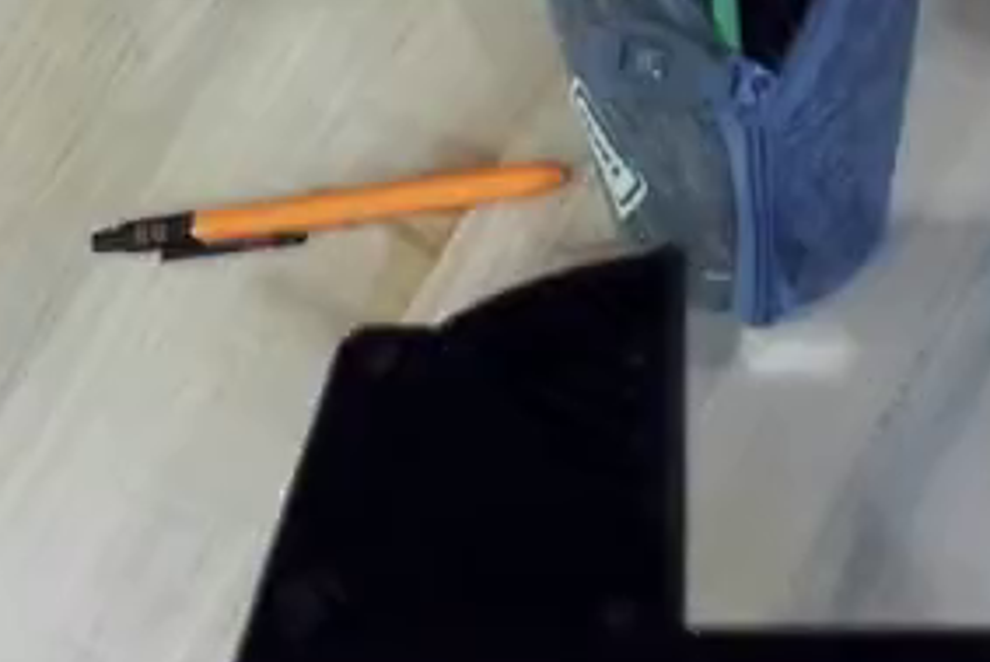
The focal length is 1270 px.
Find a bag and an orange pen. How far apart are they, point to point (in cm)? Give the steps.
Bag: at (743, 148), depth ≈ 29.8 cm
Orange pen: at (222, 232), depth ≈ 38.3 cm
Offset across the image ≈ 15.5 cm
Depth offset = 38.3 - 29.8 = 8.5 cm
Total distance = √(offset across the image² + depth offset²) = √(15.5² + 8.5²) = 17.7 cm
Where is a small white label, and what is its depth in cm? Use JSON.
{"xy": [624, 187], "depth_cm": 34.0}
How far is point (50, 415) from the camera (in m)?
0.39
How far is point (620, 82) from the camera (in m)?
0.30
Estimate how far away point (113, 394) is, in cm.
38.8
